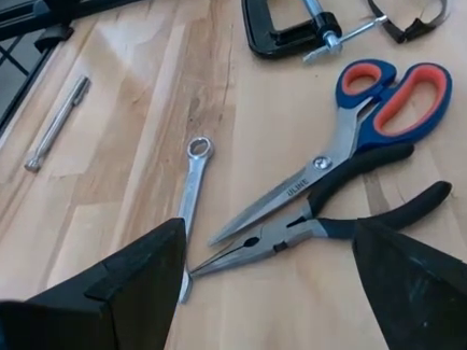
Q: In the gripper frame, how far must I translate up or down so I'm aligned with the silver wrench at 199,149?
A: down by 2.7 centimeters
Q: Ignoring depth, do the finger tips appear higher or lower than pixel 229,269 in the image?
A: higher
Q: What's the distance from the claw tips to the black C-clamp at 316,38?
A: around 24.3 centimeters
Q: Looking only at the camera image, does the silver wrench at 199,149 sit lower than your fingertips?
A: no
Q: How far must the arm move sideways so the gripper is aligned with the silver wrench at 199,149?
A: left by 4.2 centimeters
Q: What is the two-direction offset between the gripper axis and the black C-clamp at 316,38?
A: right by 5.8 centimeters / up by 5.7 centimeters
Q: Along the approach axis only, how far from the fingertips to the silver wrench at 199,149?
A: around 17.3 centimeters
